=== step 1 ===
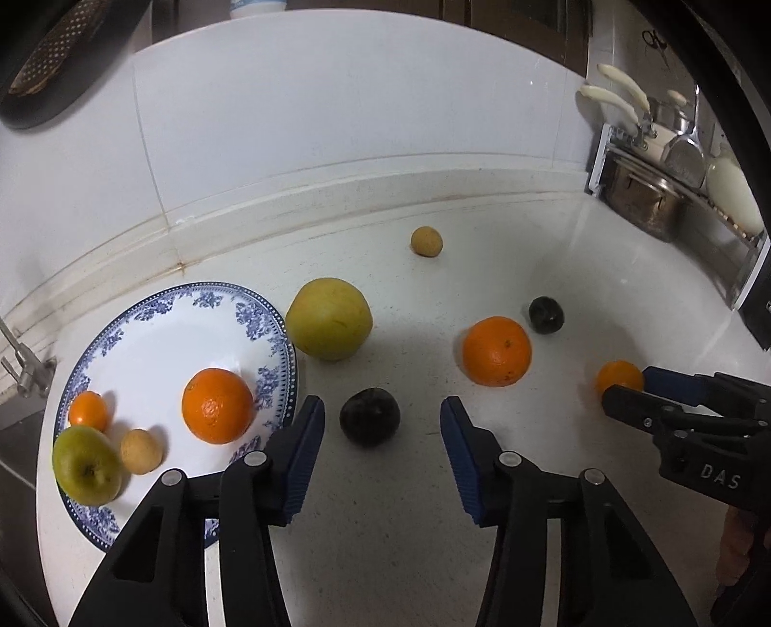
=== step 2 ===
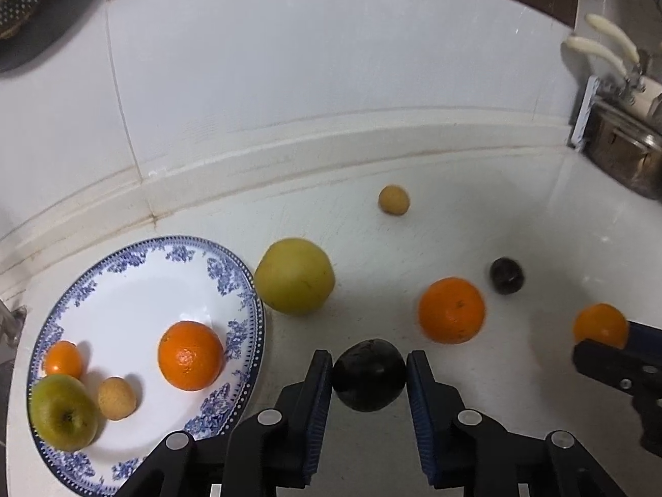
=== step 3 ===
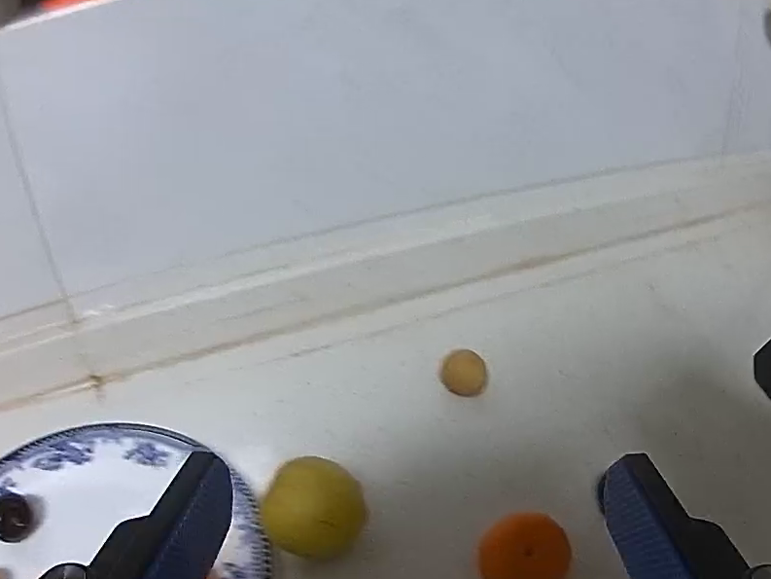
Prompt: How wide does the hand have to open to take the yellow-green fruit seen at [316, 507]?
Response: Something like 4.7 centimetres.

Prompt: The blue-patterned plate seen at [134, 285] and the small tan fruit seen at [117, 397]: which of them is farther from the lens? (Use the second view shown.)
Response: The farther one is the blue-patterned plate.

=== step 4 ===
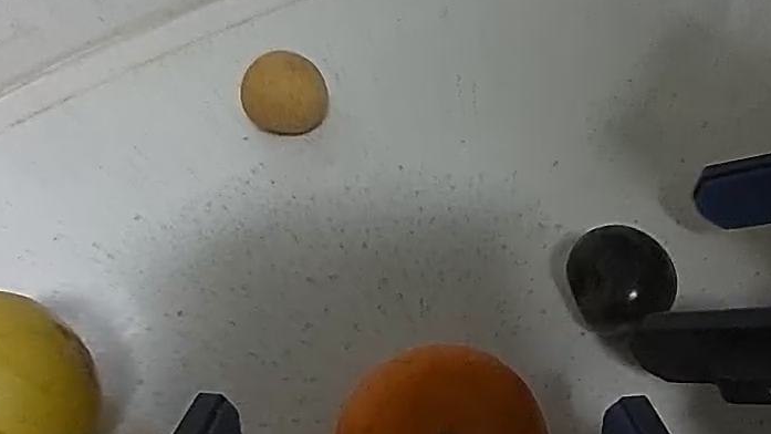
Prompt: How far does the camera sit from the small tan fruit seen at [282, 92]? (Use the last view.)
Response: About 20.7 centimetres.

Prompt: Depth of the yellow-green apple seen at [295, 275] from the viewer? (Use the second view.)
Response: Somewhere near 17.4 centimetres.

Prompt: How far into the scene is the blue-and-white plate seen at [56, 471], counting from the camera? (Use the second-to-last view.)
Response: Estimated at 29.8 centimetres.

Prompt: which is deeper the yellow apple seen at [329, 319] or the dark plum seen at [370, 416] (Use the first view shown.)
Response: The yellow apple is more distant.

